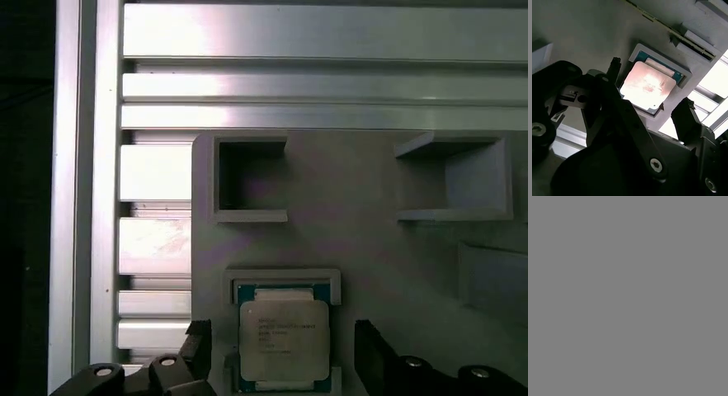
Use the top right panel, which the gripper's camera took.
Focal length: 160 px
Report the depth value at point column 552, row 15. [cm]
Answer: Close to 13.9 centimetres.
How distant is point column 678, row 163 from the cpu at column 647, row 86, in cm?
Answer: Straight line: 8.6 centimetres.
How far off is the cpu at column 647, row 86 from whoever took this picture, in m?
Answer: Looks like 0.151 metres.
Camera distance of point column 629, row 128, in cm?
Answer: It's 7.6 centimetres away.
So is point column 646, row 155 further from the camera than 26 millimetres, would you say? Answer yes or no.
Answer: yes
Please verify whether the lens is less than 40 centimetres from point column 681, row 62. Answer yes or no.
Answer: yes
